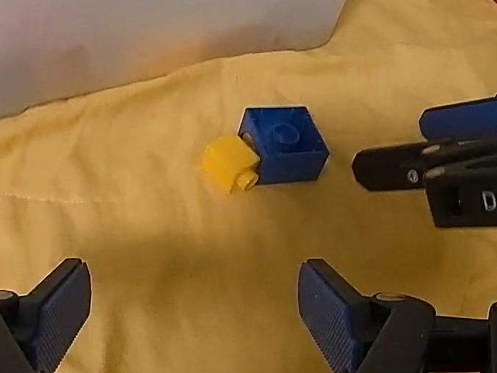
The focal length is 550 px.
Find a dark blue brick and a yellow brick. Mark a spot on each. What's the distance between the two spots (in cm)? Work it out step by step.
Dark blue brick: at (285, 136), depth ≈ 23.5 cm
Yellow brick: at (228, 159), depth ≈ 22.2 cm
Offset across the image ≈ 2.7 cm
Depth offset = 23.5 − 22.2 = 1.3 cm
Straight-line distance = √(offset across the image² + depth offset²) = √(2.7² + 1.3²) = 3.0 cm
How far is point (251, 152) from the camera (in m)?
0.23
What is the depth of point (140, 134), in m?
0.24
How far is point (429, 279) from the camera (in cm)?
20.4
